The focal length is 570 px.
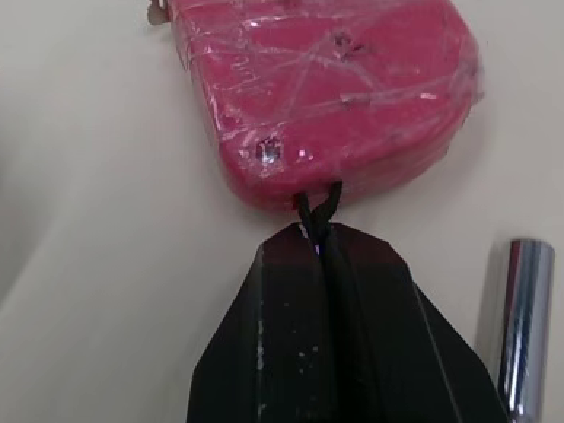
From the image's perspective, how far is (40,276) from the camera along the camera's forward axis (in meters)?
0.104

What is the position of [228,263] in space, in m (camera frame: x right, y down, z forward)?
(-0.010, 0.010, 0.107)

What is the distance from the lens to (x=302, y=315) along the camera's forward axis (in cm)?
6.9

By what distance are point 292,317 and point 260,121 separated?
0.041 m

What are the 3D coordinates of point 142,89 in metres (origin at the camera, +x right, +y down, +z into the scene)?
(-0.031, -0.026, 0.123)

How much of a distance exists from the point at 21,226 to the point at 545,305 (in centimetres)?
9.8

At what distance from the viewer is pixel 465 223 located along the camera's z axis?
0.112m

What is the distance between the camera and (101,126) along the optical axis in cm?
11.8

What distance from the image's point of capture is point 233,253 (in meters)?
0.108

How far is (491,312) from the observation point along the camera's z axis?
104 mm

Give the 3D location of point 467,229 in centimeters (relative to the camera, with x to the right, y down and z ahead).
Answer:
(3.6, 0.4, 11.2)

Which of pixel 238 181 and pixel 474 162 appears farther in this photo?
pixel 474 162

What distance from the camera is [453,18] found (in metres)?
0.111

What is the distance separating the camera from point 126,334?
0.101 metres

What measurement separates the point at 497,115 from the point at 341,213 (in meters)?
0.043

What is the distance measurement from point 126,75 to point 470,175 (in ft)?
0.252

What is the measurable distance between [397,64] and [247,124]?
0.099ft

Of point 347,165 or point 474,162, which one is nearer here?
point 347,165

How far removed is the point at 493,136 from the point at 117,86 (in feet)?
0.268

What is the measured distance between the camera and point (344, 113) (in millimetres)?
99
